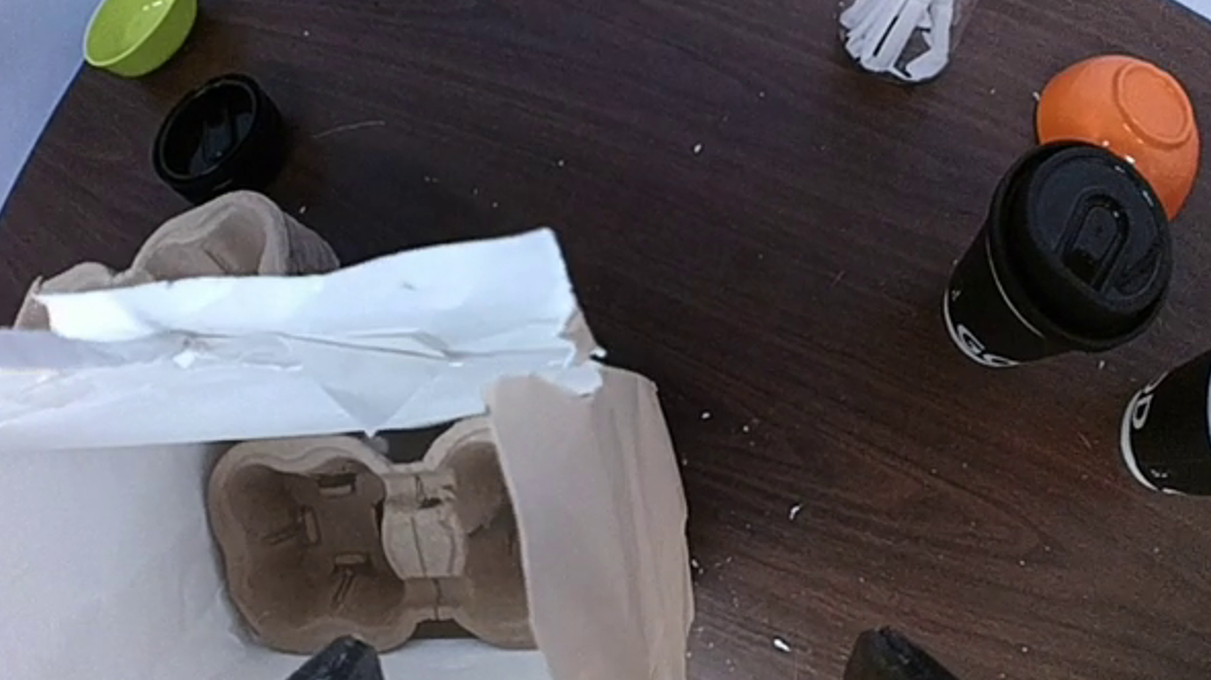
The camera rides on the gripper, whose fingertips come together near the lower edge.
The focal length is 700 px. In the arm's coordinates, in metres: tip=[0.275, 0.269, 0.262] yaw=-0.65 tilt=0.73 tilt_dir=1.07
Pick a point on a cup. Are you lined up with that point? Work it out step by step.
Cup: pixel (1066, 269)
Where the gripper would land, going straight down: (680, 565)
Gap right in the image ≈ 0.154 m
Gap up in the image ≈ 0.100 m
Image right, in the arm's axes = (cos(yaw), sin(yaw)) = (cos(-0.65), sin(-0.65)) = (0.796, -0.605)
Image up, in the arm's axes = (-sin(yaw), cos(yaw)) = (0.605, 0.796)
Move = gap right * image right + gap up * image up = 0.154 * (0.796, -0.605) + 0.100 * (0.605, 0.796) = (0.183, -0.014) m
New position = tip + move = (0.275, 0.269) + (0.183, -0.014) = (0.458, 0.255) m
Length of the move = sqrt(0.183^2 + (-0.014)^2) = 0.184 m
Lined up (within 0.02 m)? 0.184 >= 0.02, so no
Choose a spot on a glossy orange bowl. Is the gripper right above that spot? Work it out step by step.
Glossy orange bowl: pixel (1123, 105)
Where the gripper would land, going straight down: (680, 565)
Gap right in the image ≈ 0.269 m
Gap up in the image ≈ 0.217 m
Image right, in the arm's axes = (cos(yaw), sin(yaw)) = (cos(-0.65), sin(-0.65)) = (0.796, -0.605)
Image up, in the arm's axes = (-sin(yaw), cos(yaw)) = (0.605, 0.796)
Move = gap right * image right + gap up * image up = 0.269 * (0.796, -0.605) + 0.217 * (0.605, 0.796) = (0.345, 0.010) m
New position = tip + move = (0.275, 0.269) + (0.345, 0.010) = (0.620, 0.279) m
Length of the move = sqrt(0.345^2 + 0.010^2) = 0.345 m
Lined up (within 0.02 m)? 0.345 >= 0.02, so no
